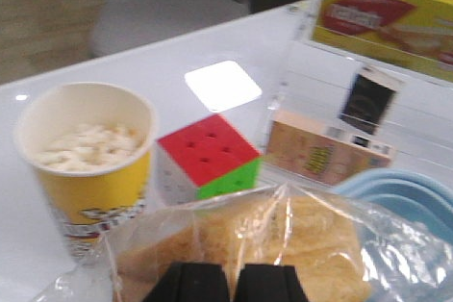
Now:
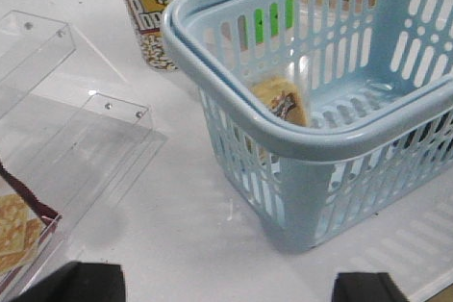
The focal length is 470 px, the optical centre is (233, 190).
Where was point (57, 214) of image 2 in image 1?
out of view
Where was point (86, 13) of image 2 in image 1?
out of view
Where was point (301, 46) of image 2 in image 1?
out of view
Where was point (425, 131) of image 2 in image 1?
out of view
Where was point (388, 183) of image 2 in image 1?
out of view
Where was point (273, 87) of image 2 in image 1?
out of view
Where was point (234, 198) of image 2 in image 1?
out of view
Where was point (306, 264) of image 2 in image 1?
out of view
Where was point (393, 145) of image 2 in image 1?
out of view
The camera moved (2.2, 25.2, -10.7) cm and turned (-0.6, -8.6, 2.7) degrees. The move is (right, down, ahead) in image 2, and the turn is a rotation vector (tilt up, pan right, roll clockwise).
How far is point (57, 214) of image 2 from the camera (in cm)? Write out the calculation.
Same point in image 1: out of view, so can't triangulate
Depth by eye ≈ 48.3 cm
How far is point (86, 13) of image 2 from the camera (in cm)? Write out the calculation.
Same point in image 1: out of view, so can't triangulate
Depth by eye ≈ 76.3 cm
